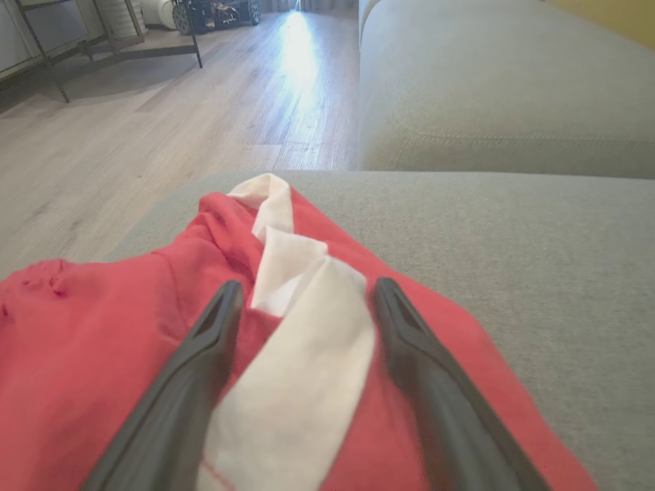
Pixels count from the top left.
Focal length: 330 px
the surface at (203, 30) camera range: 102.0 inches
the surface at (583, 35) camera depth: 26.8 inches
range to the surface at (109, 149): 46.1 inches
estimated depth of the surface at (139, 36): 97.6 inches
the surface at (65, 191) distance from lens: 38.1 inches
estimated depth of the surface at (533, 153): 17.0 inches
